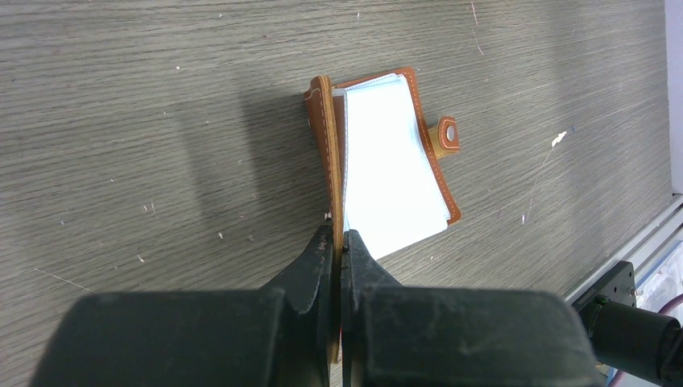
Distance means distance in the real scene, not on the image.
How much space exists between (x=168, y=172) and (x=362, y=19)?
0.450ft

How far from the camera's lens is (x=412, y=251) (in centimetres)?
23.3

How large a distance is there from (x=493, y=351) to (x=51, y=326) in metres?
0.169

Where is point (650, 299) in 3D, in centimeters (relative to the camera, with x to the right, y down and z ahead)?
(40.2, 13.5, 44.8)

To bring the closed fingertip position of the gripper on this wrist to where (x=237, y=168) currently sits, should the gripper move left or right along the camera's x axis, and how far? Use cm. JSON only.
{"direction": "left", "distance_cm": 4.8}

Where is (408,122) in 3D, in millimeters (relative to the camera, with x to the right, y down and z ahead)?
(41, -44, 209)

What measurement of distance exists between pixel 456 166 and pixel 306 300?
0.665 ft

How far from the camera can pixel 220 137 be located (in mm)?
165

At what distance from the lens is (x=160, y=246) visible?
0.154 metres

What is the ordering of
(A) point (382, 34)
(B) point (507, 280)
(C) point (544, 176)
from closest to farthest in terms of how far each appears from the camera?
1. (A) point (382, 34)
2. (B) point (507, 280)
3. (C) point (544, 176)

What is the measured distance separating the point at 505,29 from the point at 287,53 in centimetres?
19.2

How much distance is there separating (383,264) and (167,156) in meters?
0.138

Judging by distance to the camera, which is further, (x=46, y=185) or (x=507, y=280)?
(x=507, y=280)

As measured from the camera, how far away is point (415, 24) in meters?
0.224

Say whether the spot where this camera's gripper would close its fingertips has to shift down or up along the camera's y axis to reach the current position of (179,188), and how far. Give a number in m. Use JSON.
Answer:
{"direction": "up", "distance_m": 0.021}

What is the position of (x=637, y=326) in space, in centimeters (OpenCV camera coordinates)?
(27.0, 11.9, 31.4)

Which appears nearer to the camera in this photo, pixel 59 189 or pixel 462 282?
pixel 59 189

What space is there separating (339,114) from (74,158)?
0.106 m

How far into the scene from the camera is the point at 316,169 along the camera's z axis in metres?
0.192

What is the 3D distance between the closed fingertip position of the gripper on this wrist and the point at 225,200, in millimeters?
58

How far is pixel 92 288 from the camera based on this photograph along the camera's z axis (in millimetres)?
141

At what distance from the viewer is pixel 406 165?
20.9 centimetres

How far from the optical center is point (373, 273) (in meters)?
0.093

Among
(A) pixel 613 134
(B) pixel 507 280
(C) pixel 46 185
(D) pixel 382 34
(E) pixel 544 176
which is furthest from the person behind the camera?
(A) pixel 613 134

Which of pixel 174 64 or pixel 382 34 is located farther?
pixel 382 34

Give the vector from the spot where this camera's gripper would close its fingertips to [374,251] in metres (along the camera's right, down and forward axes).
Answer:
(0.022, 0.014, 0.050)

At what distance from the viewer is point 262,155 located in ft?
0.576
